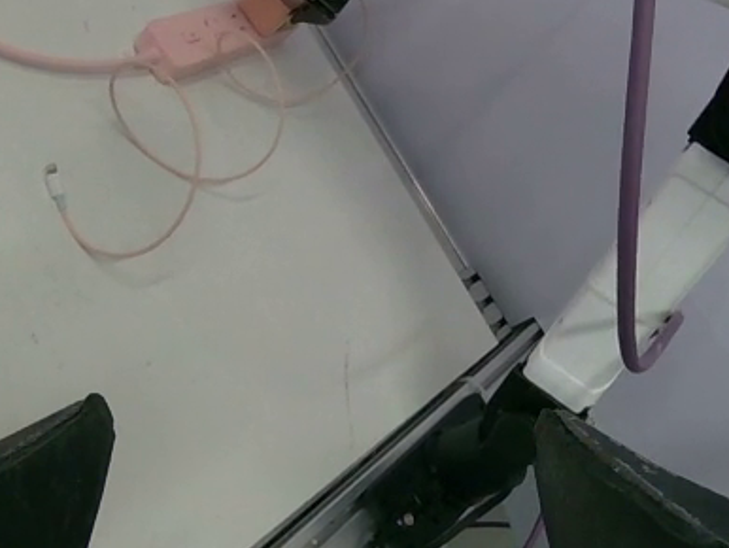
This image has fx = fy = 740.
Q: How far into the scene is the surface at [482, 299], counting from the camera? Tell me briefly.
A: Around 847 millimetres.
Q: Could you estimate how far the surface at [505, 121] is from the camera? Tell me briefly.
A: I'd say 816 millimetres.
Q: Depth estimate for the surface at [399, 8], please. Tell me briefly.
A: The surface at [399, 8] sits about 846 millimetres away.
